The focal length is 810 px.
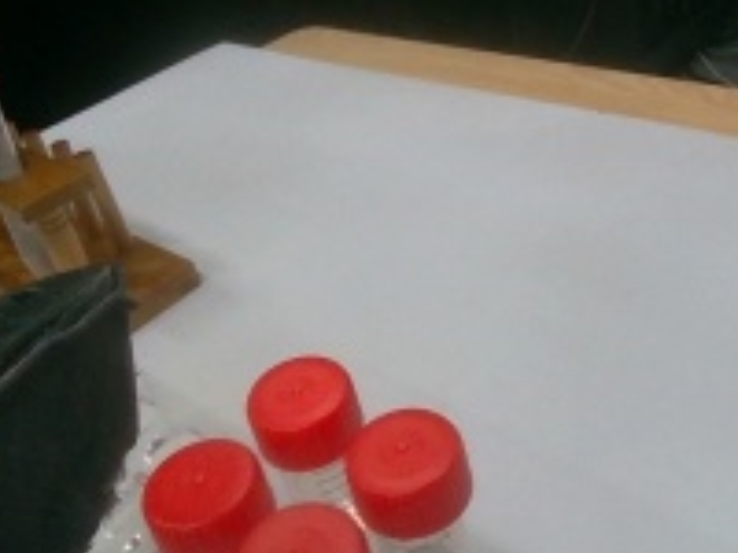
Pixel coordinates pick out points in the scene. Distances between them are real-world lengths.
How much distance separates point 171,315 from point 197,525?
0.932 ft

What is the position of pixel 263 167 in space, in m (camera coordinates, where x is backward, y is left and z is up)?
(-0.522, 0.067, 0.070)

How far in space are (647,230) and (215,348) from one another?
0.213 m

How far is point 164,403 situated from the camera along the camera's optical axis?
354mm

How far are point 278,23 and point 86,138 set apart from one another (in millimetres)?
1081

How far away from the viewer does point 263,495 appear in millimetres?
142

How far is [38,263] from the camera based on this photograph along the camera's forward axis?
0.406 m

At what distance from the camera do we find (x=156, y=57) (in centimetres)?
140.2

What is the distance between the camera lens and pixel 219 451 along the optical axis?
0.146 m

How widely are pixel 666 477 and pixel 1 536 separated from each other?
0.242 m

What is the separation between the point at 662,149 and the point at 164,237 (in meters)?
0.289

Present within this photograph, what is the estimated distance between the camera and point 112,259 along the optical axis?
17.15 inches

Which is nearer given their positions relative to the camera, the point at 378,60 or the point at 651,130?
the point at 651,130

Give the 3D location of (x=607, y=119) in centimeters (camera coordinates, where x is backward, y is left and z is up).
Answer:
(-47.8, -14.6, 9.6)

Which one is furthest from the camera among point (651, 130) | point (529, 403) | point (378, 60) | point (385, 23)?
point (385, 23)

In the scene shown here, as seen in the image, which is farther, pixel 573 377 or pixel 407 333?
pixel 407 333

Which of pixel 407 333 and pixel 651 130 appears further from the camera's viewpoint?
pixel 651 130

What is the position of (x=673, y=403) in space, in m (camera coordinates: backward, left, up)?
(-0.293, -0.114, -0.048)

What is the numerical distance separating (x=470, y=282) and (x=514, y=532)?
14.0 cm

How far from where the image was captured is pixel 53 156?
42.5 centimetres

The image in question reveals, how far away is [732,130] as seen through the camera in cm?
47.2

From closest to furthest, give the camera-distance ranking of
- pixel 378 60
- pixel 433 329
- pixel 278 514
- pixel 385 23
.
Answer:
pixel 278 514, pixel 433 329, pixel 378 60, pixel 385 23

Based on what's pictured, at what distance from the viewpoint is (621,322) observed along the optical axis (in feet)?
1.096
